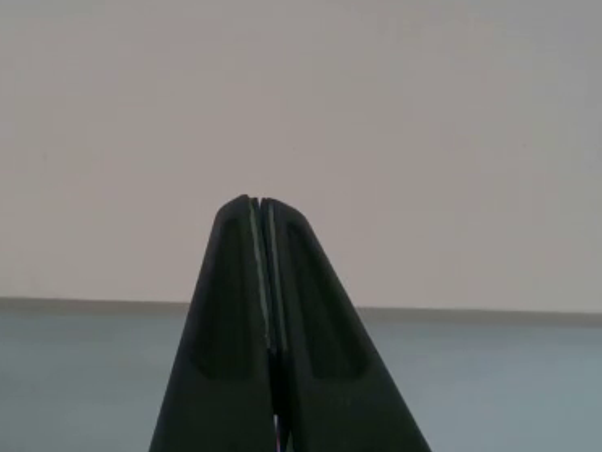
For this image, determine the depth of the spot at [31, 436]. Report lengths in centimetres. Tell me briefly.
The camera depth at the spot at [31, 436] is 52.8 centimetres.

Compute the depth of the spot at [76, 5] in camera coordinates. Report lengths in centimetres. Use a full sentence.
Along the camera's viewing axis, the spot at [76, 5] is 49.0 centimetres out.

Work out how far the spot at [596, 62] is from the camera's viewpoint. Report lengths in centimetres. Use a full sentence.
The distance between the lens and the spot at [596, 62] is 48.8 centimetres.

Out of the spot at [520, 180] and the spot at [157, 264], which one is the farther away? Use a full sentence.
Between the spot at [157, 264] and the spot at [520, 180], the one that lies farther from the camera is the spot at [520, 180].

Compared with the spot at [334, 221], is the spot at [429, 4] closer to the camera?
No

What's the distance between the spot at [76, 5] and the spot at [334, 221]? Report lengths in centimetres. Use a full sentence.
The Euclidean distance from the spot at [76, 5] to the spot at [334, 221] measures 35.0 centimetres.

